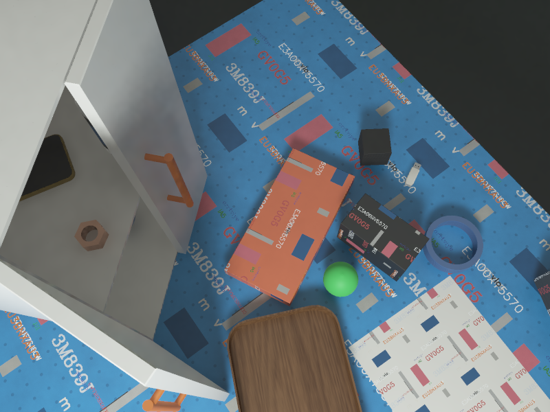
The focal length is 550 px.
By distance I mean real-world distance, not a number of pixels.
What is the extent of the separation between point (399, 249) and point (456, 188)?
0.645ft

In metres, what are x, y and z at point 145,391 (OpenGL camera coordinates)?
(-0.203, -0.291, -0.861)

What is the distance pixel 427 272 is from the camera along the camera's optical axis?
91.9 centimetres

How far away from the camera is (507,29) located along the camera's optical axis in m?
1.849

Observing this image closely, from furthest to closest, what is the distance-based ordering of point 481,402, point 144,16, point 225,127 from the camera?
point 225,127 > point 481,402 > point 144,16

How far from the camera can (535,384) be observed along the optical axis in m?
0.853

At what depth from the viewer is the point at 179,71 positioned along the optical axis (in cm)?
106.9

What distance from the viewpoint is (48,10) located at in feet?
1.583

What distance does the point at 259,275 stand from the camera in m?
0.895

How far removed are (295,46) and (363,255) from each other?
1.454 feet

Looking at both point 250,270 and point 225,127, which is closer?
point 250,270

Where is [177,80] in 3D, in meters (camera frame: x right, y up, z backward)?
(-0.188, 0.243, -1.062)

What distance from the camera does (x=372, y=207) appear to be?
0.883m

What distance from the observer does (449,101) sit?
175.6 cm

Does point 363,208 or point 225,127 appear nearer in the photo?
point 363,208

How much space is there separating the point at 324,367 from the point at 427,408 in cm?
16.7

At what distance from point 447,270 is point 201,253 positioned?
0.412m

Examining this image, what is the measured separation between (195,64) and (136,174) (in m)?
0.509

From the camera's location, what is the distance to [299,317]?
0.894m

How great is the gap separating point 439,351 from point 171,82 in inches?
22.86

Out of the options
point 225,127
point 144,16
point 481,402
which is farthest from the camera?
point 225,127

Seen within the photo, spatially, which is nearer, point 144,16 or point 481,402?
point 144,16

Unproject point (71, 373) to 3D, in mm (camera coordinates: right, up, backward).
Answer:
(-323, -267, -873)
